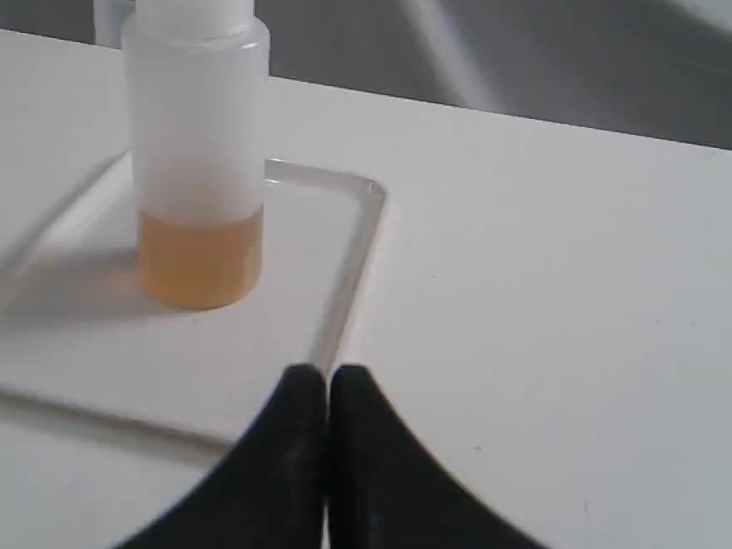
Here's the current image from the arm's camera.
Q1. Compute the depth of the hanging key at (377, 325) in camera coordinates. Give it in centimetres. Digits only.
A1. can't see any hanging key

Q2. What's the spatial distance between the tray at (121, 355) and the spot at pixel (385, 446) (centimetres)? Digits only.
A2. 30.5

